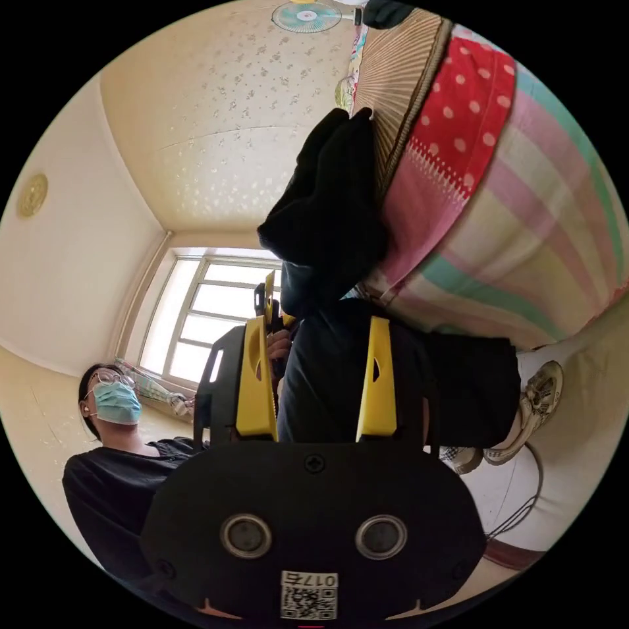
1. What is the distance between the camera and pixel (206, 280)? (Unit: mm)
I'd say 2192 mm.
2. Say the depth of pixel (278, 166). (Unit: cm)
Looks like 140.1 cm.
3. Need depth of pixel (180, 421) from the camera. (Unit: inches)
50.8 in from the camera.
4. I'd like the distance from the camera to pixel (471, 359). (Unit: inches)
I'd say 8.4 in.
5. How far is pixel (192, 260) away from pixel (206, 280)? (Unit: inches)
The distance is about 21.8 in.
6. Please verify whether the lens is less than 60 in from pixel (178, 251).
no
